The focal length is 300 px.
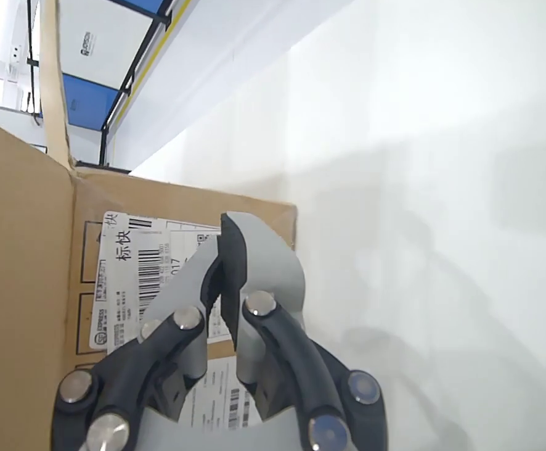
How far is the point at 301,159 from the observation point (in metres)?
0.239

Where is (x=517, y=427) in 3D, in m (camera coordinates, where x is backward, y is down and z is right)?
(-0.133, 0.086, 0.104)

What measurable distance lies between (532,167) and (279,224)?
0.144 m

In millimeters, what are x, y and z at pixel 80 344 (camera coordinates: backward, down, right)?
(-135, 59, -94)

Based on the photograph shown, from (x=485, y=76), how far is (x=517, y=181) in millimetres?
51

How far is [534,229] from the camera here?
13.2 cm

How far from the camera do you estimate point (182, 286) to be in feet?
0.311

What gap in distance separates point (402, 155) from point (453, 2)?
0.082m

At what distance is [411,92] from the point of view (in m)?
0.173

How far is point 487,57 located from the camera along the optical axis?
14.4cm

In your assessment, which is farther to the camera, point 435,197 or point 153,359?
point 435,197

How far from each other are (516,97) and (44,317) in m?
0.228

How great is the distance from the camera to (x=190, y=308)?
0.083 metres

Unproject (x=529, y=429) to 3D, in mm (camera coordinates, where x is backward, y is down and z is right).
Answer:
(-130, 85, 107)

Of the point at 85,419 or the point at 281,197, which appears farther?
the point at 281,197

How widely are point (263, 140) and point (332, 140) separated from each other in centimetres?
8.2

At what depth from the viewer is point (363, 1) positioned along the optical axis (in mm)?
196

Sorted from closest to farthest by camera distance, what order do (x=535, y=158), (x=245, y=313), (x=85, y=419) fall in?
(x=85, y=419)
(x=245, y=313)
(x=535, y=158)

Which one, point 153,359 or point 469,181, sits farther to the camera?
point 469,181

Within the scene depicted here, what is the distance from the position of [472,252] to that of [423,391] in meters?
0.077

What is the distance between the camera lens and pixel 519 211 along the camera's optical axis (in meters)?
0.136

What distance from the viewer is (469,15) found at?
149 millimetres

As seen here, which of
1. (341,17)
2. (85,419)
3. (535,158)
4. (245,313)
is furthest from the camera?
(341,17)
